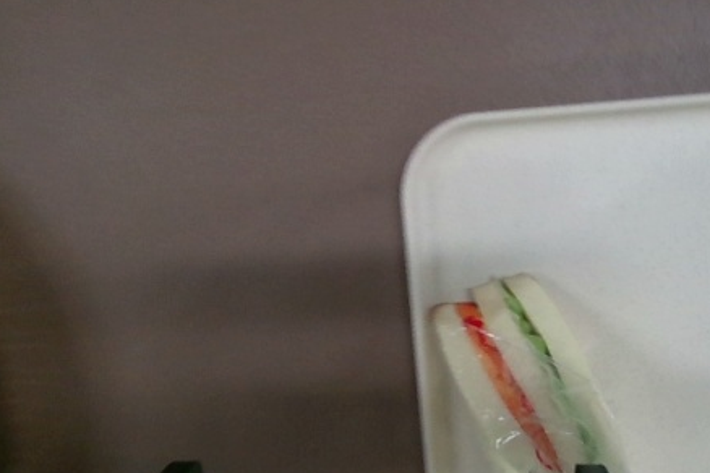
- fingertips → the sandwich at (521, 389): 3.9 inches
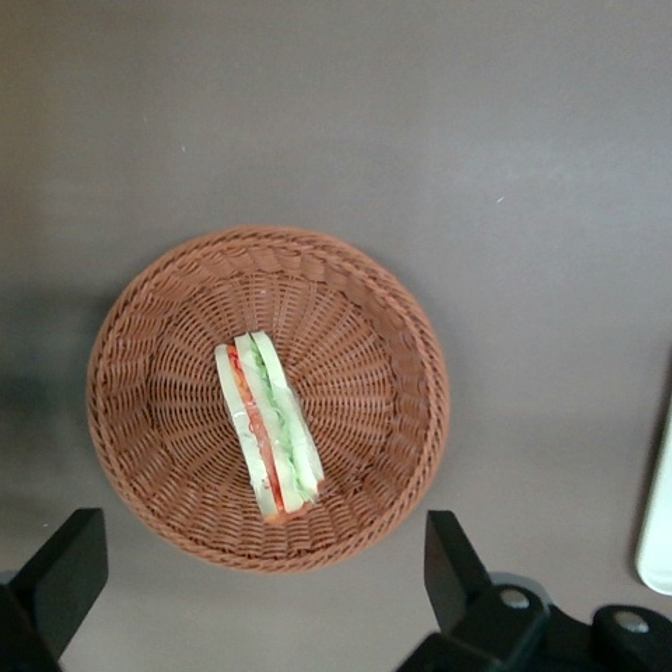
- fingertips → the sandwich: 9.5 inches
